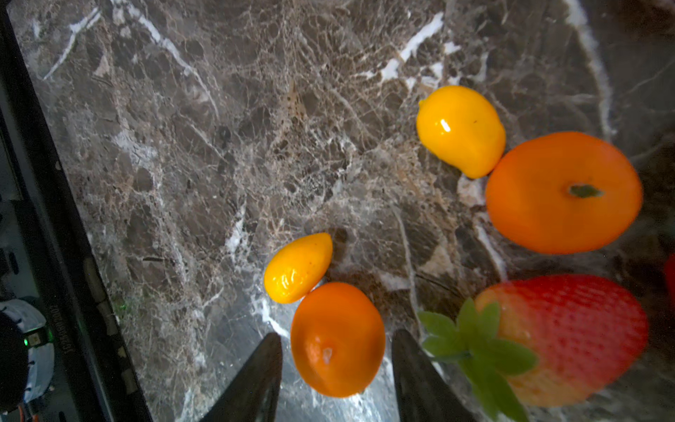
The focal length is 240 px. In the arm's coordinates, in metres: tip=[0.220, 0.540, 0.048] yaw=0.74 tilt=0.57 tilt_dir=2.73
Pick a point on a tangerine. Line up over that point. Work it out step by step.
Tangerine: at (337, 353)
Going straight down, the gripper lands at: (334, 343)
Offset right in the picture ≈ 0.004 m
Offset up in the picture ≈ -0.001 m
Picture right, in the arm's axes = (cos(yaw), sin(yaw)) = (cos(0.74), sin(0.74)) = (0.738, 0.674)
Picture up, in the arm's axes = (-sin(yaw), cos(yaw)) = (-0.674, 0.738)
Move = offset right × picture right + offset up × picture up = 0.004 × (0.738, 0.674) + (-0.001) × (-0.674, 0.738) = (0.004, 0.002) m
Goal = tip + move = (0.220, 0.540) + (0.004, 0.002) = (0.224, 0.542) m
Distance to move = √(0.004² + 0.002²) = 0.004 m
Lined up before moving (within 0.02 m)? 0.004 < 0.02, so yes
